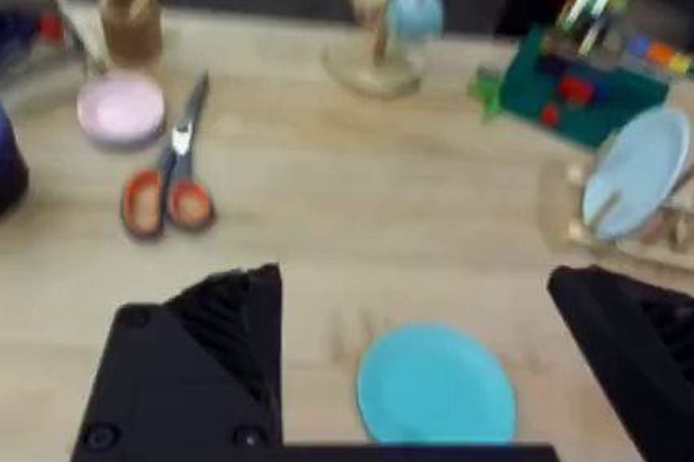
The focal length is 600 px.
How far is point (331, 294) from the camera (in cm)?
47.9
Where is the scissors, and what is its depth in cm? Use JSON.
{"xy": [164, 195], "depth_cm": 50.7}
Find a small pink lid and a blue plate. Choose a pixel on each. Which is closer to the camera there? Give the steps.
Small pink lid: at (120, 105), depth ~ 56.4 cm
Blue plate: at (434, 390), depth ~ 43.5 cm
Comparison: 43.5 < 56.4
Closer to the camera: blue plate
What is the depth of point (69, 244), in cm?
48.6
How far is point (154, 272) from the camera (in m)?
0.477
